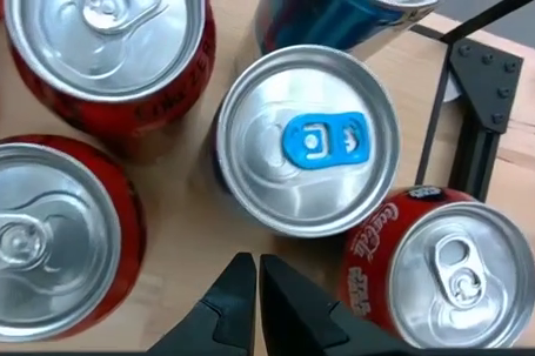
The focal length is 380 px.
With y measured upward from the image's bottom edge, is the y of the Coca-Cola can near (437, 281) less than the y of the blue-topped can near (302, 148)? yes
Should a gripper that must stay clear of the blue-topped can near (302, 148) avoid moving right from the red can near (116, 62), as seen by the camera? yes
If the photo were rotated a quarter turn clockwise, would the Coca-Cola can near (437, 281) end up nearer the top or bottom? bottom
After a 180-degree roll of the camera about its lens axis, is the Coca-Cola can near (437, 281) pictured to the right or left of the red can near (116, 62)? left
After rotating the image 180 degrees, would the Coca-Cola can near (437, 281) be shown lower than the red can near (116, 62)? no
